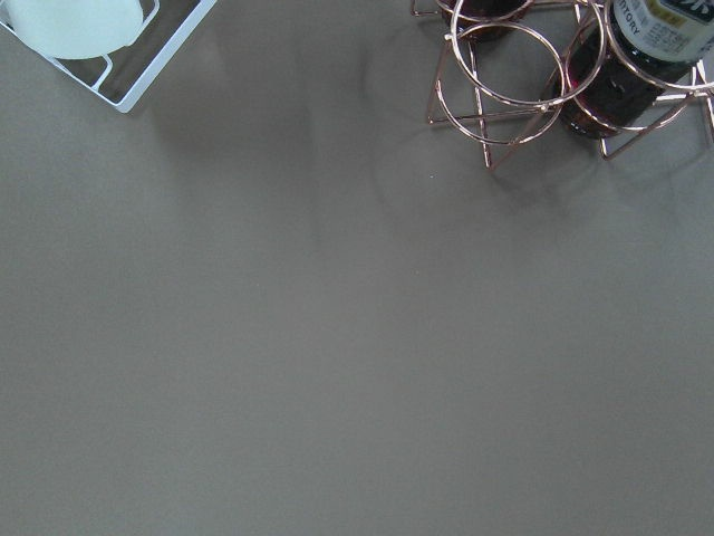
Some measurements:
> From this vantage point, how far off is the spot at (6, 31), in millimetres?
About 405 millimetres.
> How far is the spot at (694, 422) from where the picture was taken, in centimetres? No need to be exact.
37 centimetres, roughly.
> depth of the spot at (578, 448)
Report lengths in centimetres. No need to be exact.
It's 37 centimetres away.
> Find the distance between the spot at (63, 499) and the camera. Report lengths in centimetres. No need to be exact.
36 centimetres.
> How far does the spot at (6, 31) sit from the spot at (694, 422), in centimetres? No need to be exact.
Looks like 60 centimetres.
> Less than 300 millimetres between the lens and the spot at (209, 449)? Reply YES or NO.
NO
